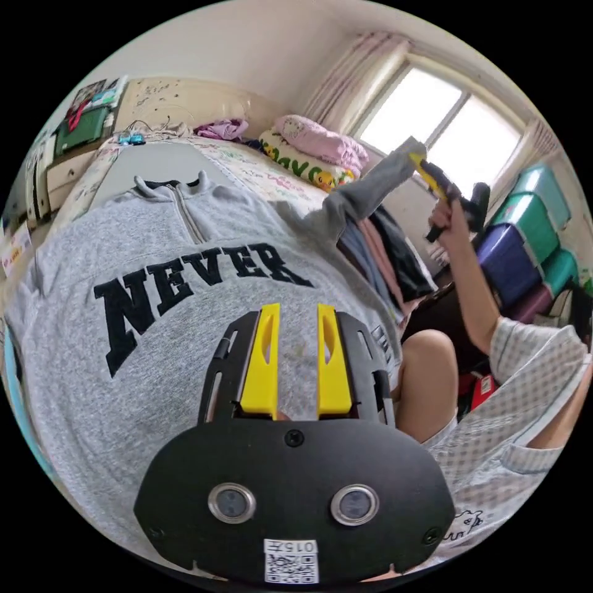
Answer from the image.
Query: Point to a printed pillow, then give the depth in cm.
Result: [315, 148], 110.5 centimeters
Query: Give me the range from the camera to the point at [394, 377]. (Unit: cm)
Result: It's roughly 35.2 centimeters from the lens.
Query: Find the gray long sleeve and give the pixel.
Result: [154, 346]
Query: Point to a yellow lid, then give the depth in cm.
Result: I don't see any yellow lid in this image.
